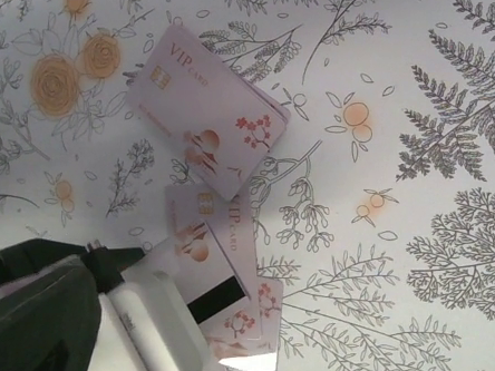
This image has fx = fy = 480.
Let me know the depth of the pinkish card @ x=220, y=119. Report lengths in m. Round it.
0.26
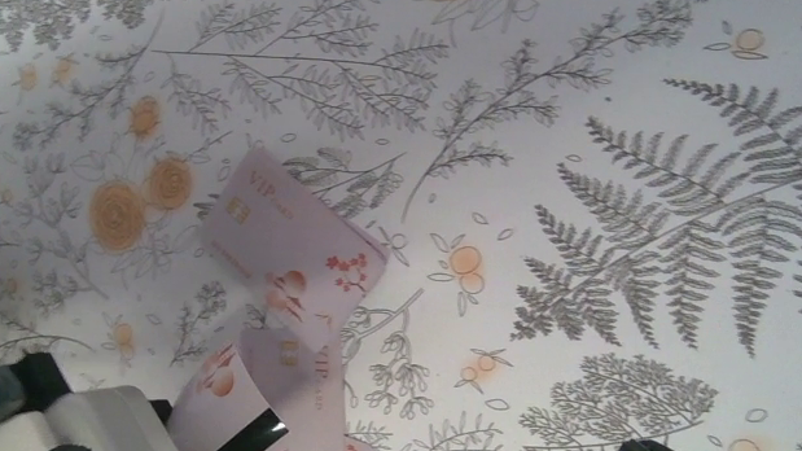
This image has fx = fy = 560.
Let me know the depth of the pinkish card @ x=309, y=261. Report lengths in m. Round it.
0.26
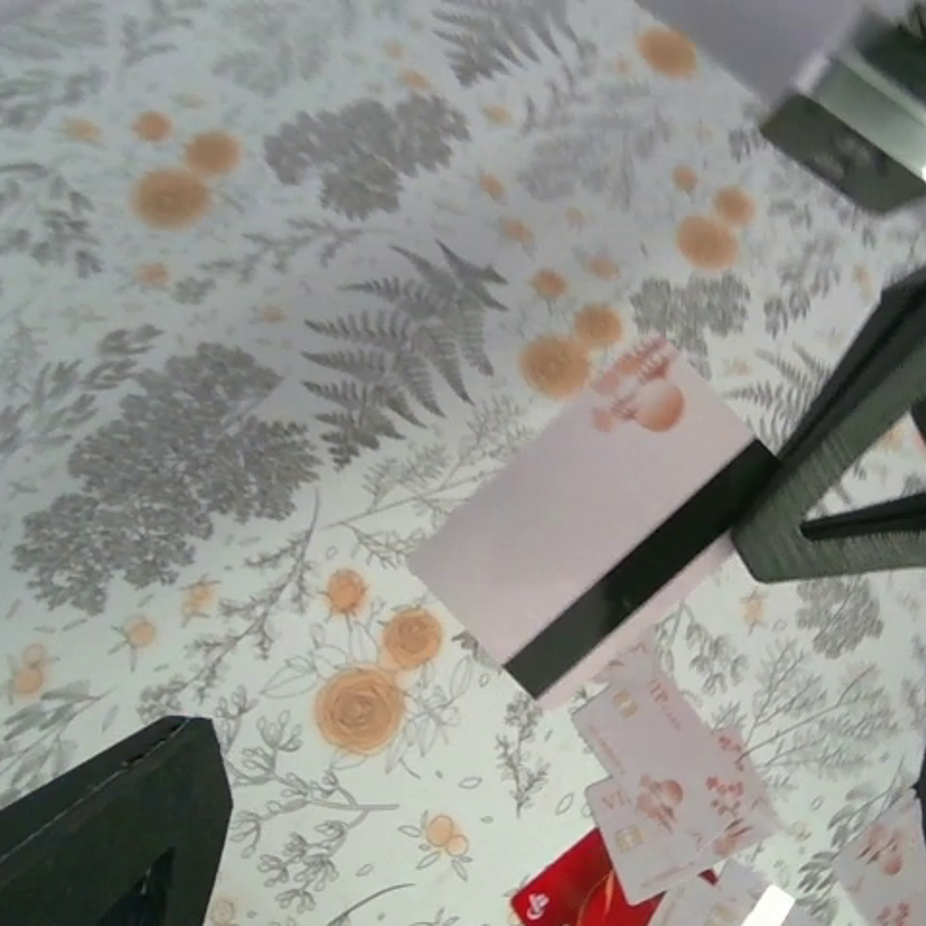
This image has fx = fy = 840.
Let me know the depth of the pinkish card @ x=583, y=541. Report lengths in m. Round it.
0.20
